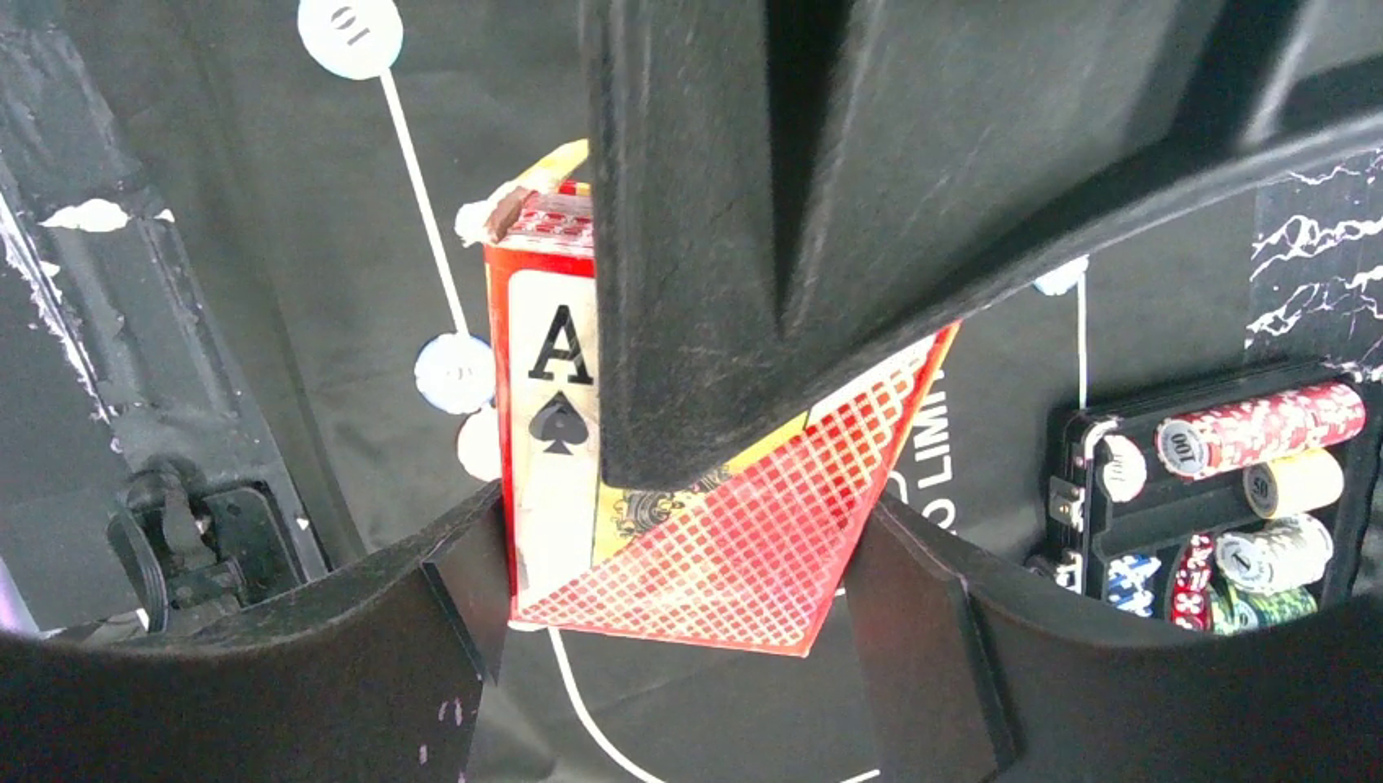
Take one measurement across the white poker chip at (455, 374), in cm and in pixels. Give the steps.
Physical size ≈ 3.9 cm
Edge pixels: (455, 333), (455, 413)
Size in pixels = 413 − 333 = 80 px
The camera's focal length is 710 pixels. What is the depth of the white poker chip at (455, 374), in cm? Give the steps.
Distance from the camera = focal length × physical size / size in pixels = 710 × 3.9 / 80 = 34.6 cm
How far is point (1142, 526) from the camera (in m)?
0.453
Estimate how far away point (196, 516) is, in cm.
33.7
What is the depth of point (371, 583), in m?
0.092
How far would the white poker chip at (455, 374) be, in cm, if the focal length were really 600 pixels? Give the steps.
Distance from the camera = focal length × physical size / size in pixels = 600 × 3.9 / 80 = 29.2 cm
